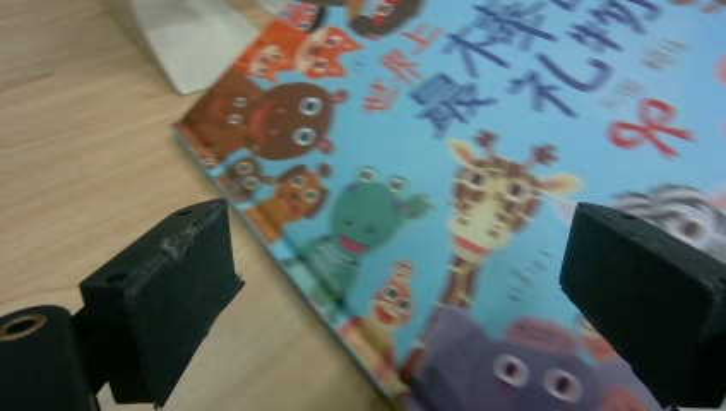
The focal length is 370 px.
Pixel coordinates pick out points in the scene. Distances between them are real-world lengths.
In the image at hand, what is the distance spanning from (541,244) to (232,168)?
0.15 meters

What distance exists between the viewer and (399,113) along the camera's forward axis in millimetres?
168

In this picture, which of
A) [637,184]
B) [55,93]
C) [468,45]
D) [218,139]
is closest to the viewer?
[637,184]

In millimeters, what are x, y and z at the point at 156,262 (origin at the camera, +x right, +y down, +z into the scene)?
(-36, 10, 65)

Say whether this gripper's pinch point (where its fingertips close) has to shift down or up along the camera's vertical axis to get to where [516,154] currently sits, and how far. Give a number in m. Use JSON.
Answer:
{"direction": "up", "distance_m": 0.028}

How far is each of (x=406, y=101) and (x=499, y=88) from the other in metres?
0.04

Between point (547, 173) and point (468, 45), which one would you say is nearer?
point (547, 173)

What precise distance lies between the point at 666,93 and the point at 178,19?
1.047 ft

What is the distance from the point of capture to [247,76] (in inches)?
8.03

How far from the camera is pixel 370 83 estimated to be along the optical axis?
0.582 feet

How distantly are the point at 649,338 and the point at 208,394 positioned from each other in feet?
0.45

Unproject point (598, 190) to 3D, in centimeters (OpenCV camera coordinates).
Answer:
(8.6, -0.6, 13.5)

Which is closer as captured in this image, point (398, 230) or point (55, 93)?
point (398, 230)

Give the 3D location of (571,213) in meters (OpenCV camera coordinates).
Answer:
(0.076, 0.003, 0.135)

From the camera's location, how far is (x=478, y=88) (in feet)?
0.53

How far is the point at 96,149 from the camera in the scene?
20.0cm

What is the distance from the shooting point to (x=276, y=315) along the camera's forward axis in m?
0.16

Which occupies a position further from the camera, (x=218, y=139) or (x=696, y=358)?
(x=218, y=139)

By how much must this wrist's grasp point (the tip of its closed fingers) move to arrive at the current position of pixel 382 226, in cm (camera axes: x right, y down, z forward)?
(-0.1, 0.1, 4.2)

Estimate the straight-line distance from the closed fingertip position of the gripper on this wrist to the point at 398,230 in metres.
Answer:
0.04

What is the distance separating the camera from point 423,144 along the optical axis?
0.16 metres

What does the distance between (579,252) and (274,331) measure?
0.12 m

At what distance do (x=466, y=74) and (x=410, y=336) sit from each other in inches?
4.47

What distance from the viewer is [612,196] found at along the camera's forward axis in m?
0.13

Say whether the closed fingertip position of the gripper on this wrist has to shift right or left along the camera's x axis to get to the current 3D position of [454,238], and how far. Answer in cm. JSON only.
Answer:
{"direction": "right", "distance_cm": 2.6}

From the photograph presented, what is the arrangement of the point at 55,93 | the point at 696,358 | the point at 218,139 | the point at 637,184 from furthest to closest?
the point at 55,93 > the point at 218,139 > the point at 637,184 > the point at 696,358

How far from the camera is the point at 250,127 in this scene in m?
0.19
